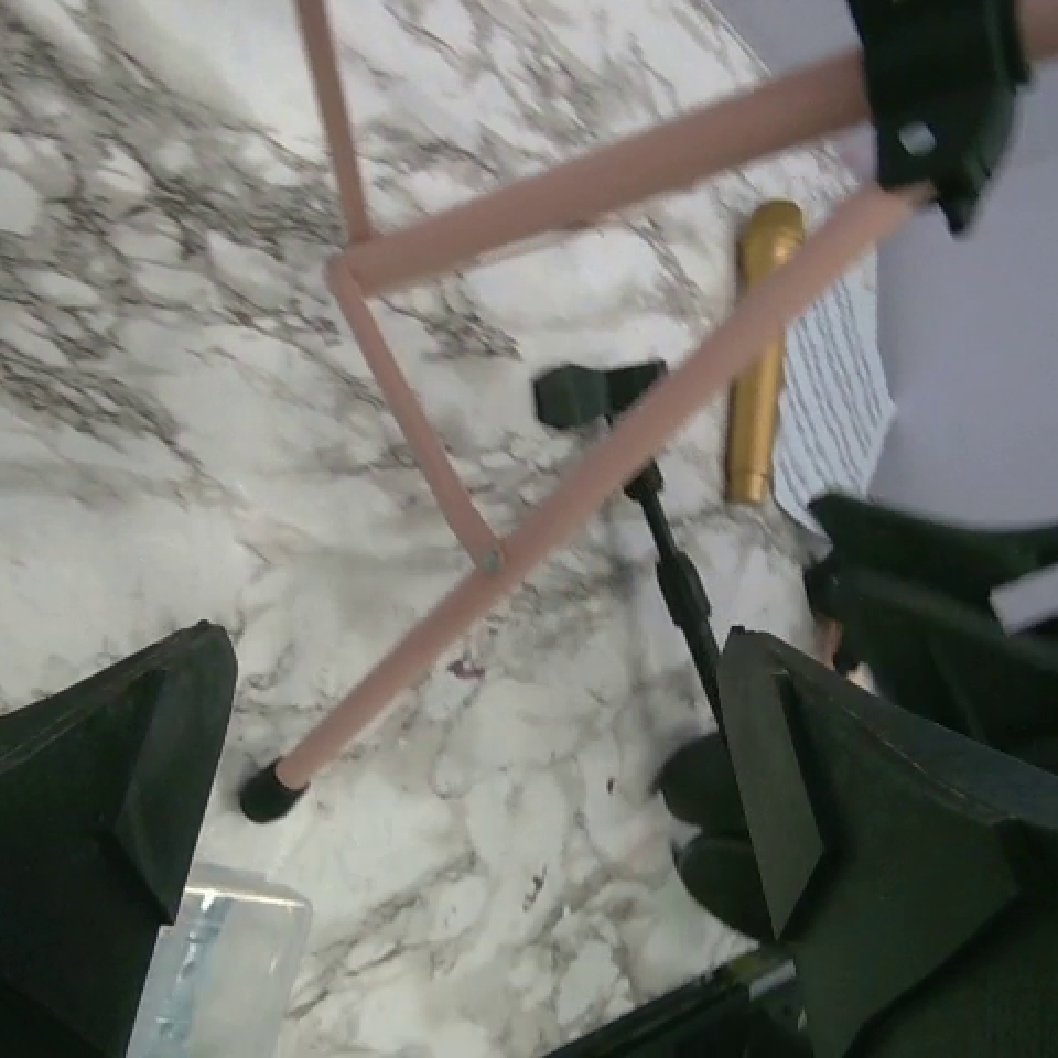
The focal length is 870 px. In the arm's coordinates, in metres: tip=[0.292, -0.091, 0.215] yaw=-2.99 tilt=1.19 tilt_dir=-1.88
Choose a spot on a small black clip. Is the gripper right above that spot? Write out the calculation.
Small black clip: at (944, 60)
Where the gripper would land: (33, 640)
Gap right in the image ≈ 0.085 m
Gap up in the image ≈ 0.128 m
Image right, in the arm's axes = (cos(yaw), sin(yaw)) = (cos(-2.99), sin(-2.99)) = (-0.989, -0.151)
Image up, in the arm's axes = (-sin(yaw), cos(yaw)) = (0.151, -0.989)
Move = gap right * image right + gap up * image up = 0.085 * (-0.989, -0.151) + 0.128 * (0.151, -0.989) = (-0.065, -0.139) m
Goal = tip + move = (0.292, -0.091) + (-0.065, -0.139) = (0.227, -0.230) m
Length of the move = sqrt((-0.065)^2 + (-0.139)^2) = 0.153 m
Lined up (within 0.02 m)? 0.153 >= 0.02, so no
